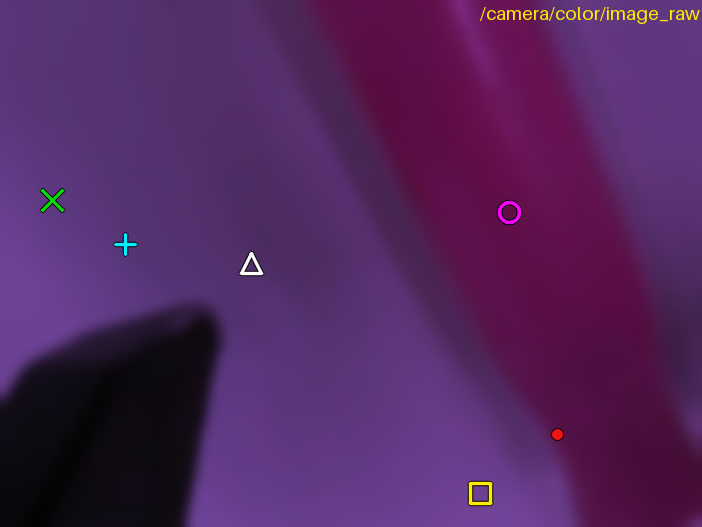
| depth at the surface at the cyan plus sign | 103 mm |
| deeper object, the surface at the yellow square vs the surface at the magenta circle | The surface at the yellow square |
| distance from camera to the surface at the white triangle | 102 mm |
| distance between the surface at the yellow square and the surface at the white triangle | 40 mm |
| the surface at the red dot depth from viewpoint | 98 mm |
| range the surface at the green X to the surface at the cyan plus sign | 9 mm |
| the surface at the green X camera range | 102 mm |
